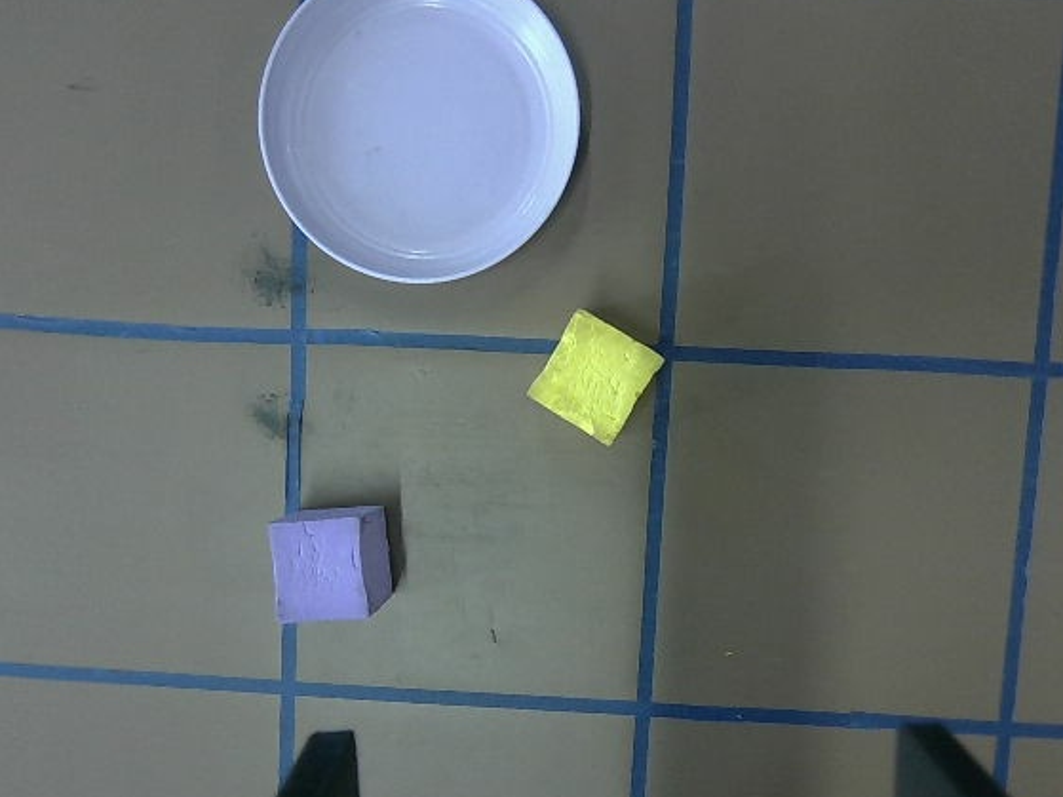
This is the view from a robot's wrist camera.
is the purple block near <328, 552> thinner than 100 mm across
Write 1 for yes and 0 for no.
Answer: 1
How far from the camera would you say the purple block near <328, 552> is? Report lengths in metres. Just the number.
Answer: 0.528
